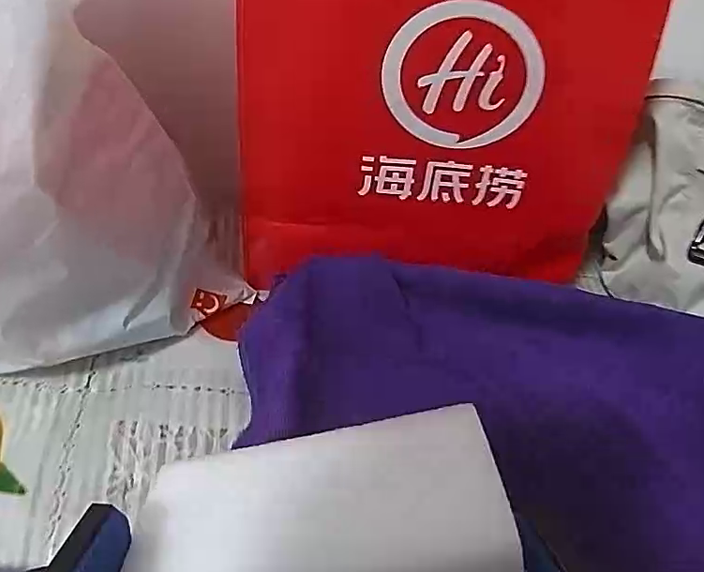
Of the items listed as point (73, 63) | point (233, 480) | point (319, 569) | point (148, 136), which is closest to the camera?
point (319, 569)

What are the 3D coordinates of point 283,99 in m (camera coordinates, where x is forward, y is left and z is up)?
(0.286, 0.034, 0.097)

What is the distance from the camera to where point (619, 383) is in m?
0.34

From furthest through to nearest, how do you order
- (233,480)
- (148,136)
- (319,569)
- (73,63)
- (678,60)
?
(678,60) → (148,136) → (73,63) → (233,480) → (319,569)

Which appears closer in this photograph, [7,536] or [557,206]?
[7,536]

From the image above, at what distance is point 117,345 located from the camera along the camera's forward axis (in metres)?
0.29

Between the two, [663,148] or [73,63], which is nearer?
[73,63]

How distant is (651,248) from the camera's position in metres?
0.37

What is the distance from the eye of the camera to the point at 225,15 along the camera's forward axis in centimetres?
34.2

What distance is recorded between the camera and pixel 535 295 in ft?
1.16

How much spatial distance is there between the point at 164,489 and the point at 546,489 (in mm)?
220

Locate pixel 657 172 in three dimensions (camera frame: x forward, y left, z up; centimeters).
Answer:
(35.8, -21.3, 8.5)

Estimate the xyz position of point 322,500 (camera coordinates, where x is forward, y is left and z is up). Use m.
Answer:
(0.108, 0.006, -0.042)

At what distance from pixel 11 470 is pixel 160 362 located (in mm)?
105

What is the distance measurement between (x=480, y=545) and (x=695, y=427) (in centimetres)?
30.8

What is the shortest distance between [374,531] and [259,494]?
0.03 metres

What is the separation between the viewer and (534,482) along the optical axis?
0.28 meters

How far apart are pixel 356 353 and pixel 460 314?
7.3 centimetres

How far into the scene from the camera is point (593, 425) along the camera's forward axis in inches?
12.28

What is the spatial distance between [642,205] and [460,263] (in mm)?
146

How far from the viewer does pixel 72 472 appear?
0.25 m

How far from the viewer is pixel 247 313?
34.8cm

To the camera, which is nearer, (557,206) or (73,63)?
(73,63)
